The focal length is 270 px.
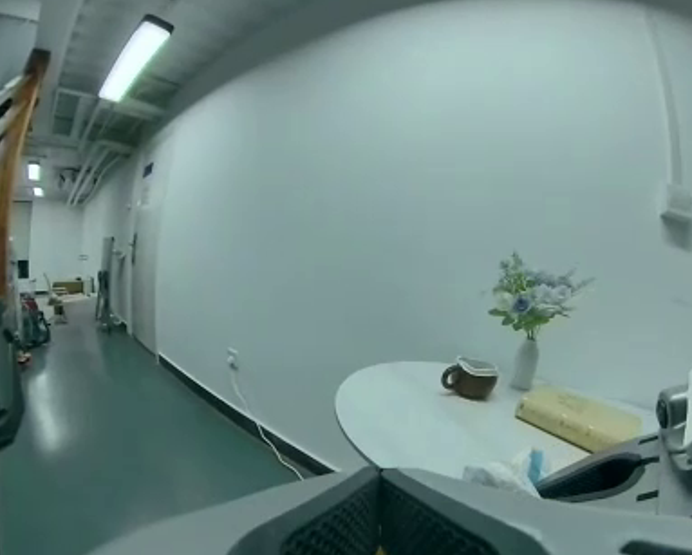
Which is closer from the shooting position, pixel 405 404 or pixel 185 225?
pixel 405 404

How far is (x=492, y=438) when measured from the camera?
0.33 m

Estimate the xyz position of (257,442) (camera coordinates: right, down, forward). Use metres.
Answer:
(-0.510, 0.879, 1.295)

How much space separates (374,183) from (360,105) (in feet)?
1.21

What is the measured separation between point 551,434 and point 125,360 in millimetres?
2908

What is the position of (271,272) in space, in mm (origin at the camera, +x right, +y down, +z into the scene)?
(-341, -30, 1265)

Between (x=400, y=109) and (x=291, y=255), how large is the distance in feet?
2.36

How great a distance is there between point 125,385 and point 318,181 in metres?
1.94

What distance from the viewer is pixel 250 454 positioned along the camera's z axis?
1.18 meters

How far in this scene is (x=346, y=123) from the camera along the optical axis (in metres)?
1.09

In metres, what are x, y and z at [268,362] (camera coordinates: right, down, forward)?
(-0.384, 0.401, 1.264)

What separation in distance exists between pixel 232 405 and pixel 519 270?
1.60 metres

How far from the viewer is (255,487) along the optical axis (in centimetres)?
96.2

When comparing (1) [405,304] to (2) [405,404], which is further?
(1) [405,304]

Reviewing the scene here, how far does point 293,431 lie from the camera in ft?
3.81

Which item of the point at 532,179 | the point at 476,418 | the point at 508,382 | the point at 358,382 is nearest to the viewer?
the point at 476,418

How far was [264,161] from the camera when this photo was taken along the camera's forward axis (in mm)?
1356

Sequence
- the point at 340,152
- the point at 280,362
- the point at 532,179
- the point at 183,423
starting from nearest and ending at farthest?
the point at 532,179 → the point at 340,152 → the point at 280,362 → the point at 183,423

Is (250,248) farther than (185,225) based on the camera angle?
No

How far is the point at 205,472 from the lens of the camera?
1.00m

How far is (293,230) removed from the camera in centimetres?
120.5

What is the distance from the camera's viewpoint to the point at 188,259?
1756mm

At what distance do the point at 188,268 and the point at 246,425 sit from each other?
1.09 meters
